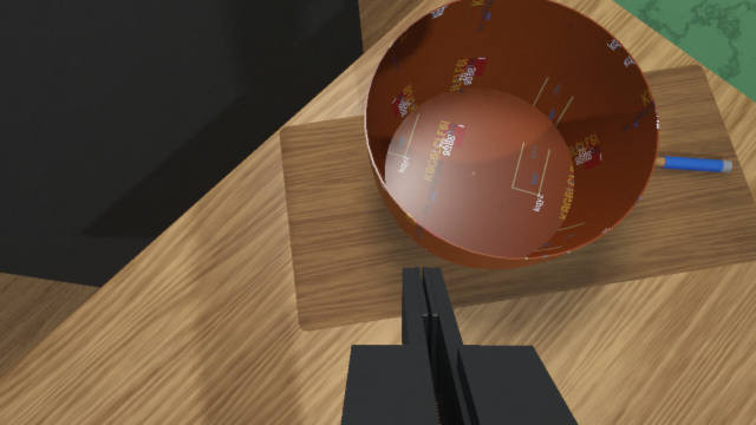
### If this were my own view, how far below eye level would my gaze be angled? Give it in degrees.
75 degrees.

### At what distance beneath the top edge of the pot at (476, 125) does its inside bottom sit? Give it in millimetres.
128 mm.

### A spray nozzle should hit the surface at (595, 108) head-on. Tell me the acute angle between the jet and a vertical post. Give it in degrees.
85 degrees.

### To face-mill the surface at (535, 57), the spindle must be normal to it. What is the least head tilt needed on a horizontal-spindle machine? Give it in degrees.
5 degrees.

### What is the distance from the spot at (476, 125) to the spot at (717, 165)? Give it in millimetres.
244 mm.

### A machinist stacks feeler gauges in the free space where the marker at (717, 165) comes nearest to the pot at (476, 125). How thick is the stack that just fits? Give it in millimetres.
58 mm.

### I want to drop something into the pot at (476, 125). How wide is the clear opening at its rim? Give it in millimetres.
223 mm.

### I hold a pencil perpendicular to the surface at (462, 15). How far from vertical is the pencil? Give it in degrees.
89 degrees.

